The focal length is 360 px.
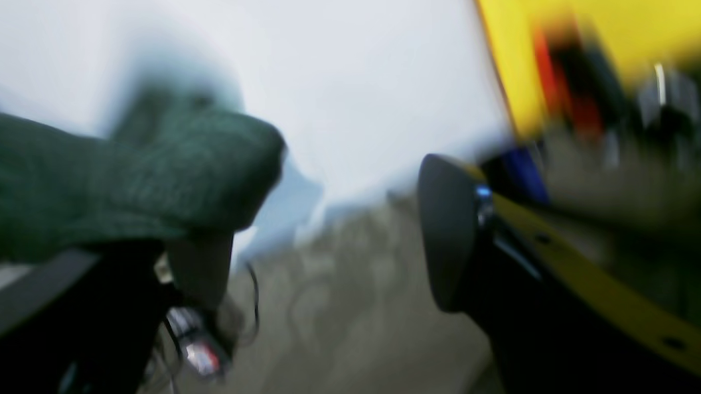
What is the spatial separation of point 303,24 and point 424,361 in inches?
47.55

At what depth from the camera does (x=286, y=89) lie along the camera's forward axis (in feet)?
0.707

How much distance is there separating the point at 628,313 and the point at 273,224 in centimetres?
19.3

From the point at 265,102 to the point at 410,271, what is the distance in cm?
97.3

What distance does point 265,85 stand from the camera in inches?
8.34

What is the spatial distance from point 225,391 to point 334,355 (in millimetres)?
340

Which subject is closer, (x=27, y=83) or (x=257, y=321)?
(x=27, y=83)

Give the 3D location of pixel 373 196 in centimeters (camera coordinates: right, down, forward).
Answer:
(1.4, 0.0, 24.3)

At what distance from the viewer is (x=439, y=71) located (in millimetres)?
241

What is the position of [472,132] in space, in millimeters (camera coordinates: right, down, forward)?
(82, -43, 254)

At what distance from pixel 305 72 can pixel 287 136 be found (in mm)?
39

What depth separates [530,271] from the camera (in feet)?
0.230

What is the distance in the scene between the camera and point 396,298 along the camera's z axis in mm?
1120

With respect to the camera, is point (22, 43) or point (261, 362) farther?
point (261, 362)

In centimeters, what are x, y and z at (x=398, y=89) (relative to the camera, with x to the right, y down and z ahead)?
(3.0, -6.7, 23.5)

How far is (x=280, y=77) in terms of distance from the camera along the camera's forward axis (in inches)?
8.41

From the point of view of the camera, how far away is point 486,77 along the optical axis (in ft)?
0.821

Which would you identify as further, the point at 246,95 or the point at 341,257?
the point at 341,257

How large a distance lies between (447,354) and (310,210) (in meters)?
1.169

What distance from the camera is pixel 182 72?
0.650ft

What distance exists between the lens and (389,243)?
1.077m
